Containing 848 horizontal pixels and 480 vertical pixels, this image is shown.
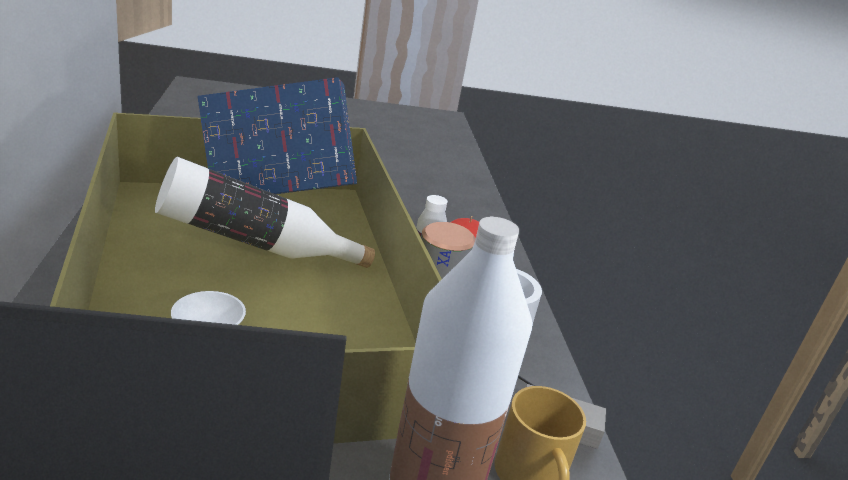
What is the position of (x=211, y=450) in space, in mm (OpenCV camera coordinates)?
(-163, 162, 527)

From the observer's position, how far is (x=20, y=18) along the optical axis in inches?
42.24

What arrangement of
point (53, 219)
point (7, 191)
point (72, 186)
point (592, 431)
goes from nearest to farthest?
point (592, 431), point (7, 191), point (53, 219), point (72, 186)

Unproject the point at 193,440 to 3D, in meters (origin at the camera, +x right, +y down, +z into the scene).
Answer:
(-0.176, 0.153, 0.524)

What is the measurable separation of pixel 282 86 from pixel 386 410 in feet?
1.663

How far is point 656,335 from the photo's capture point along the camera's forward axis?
8.894ft

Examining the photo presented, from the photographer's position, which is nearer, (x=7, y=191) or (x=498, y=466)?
(x=498, y=466)

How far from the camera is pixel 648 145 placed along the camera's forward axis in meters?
4.821

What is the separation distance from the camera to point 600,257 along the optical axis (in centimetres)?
321.4

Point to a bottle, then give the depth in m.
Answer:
(251, 215), 0.885 m

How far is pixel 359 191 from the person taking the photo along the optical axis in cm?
120.6

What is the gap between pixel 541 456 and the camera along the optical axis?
0.663 m

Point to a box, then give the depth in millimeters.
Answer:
(281, 136), 984 millimeters

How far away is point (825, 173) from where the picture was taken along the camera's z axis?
493.0 cm

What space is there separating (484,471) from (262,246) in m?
0.463

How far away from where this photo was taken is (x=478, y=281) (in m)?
0.509

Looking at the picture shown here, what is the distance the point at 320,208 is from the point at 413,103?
1.553m

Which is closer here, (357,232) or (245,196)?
(245,196)

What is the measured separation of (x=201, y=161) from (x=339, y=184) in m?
0.294
